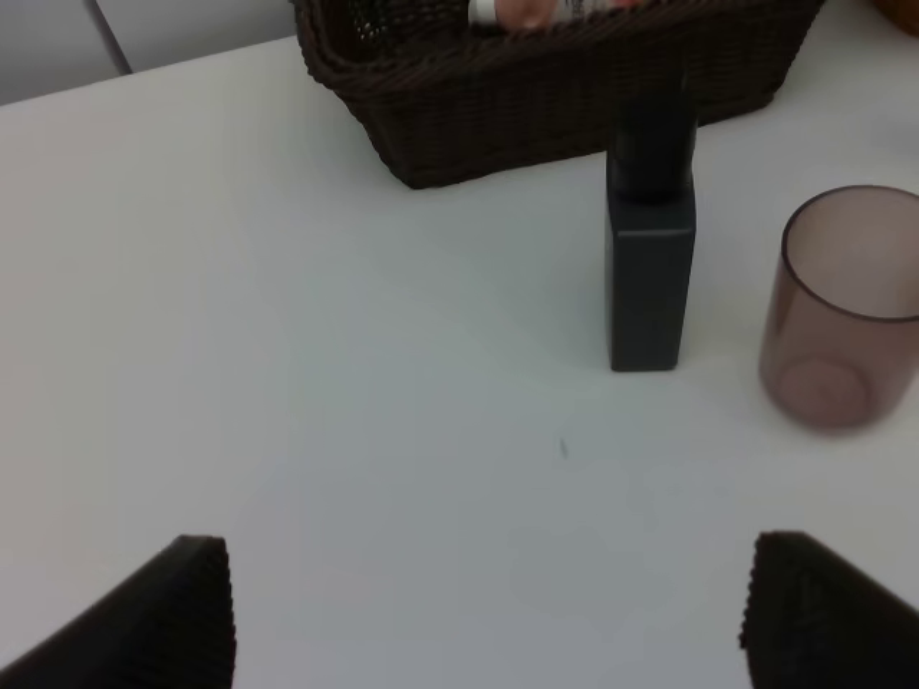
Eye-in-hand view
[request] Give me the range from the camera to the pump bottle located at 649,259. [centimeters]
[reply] Looks like 36.2 cm.
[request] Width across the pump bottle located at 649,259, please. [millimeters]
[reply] Just about 34 mm.
